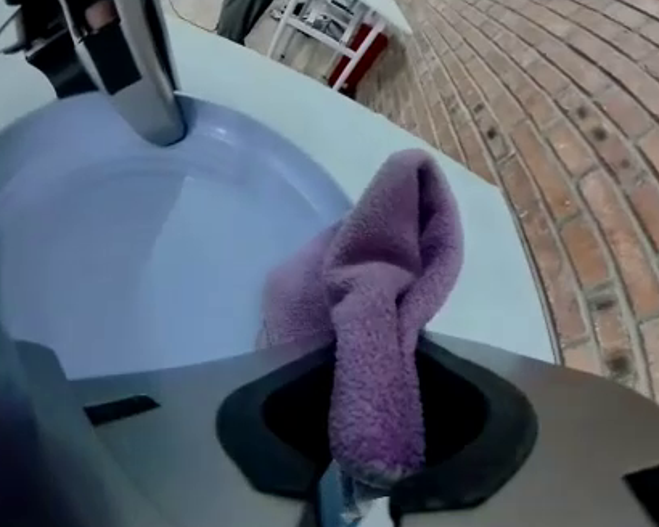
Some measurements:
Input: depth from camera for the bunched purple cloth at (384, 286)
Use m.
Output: Depth: 0.089m.
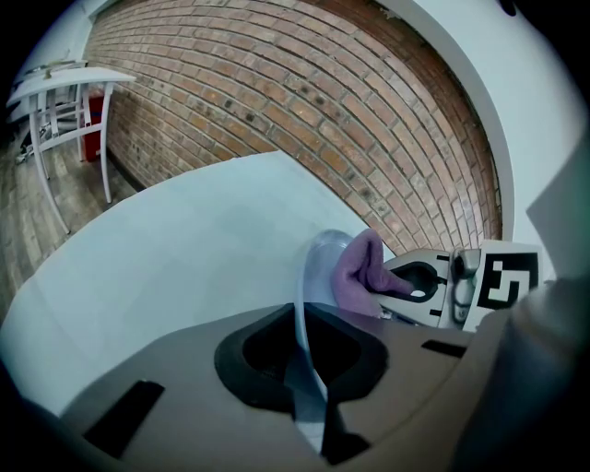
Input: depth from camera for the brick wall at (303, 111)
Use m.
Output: Depth: 0.357m.
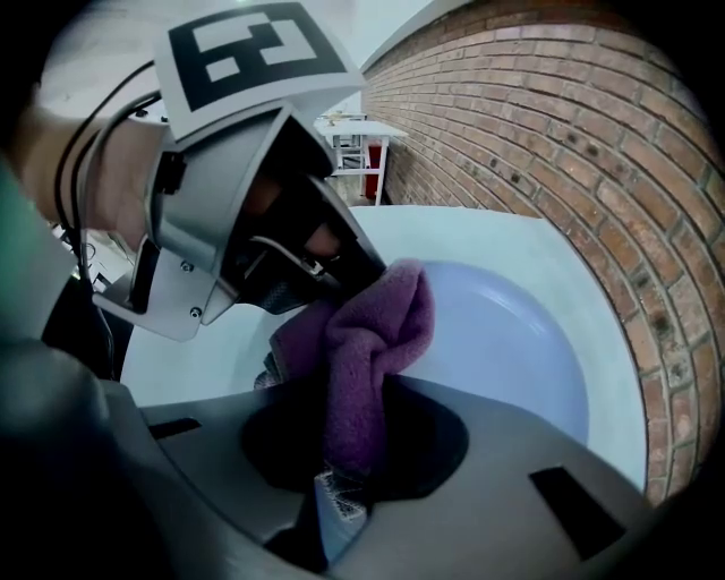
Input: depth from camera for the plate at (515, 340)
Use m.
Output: Depth: 0.120m.
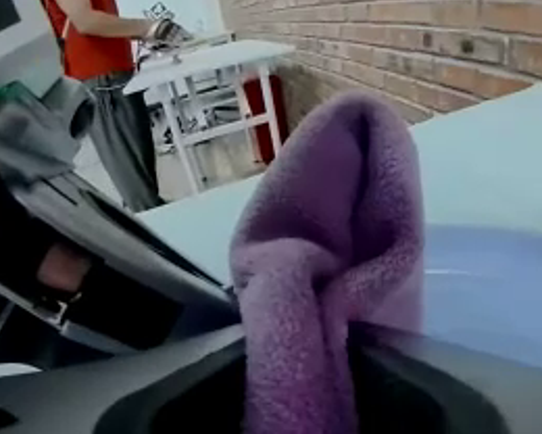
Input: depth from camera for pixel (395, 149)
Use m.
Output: Depth: 0.097m.
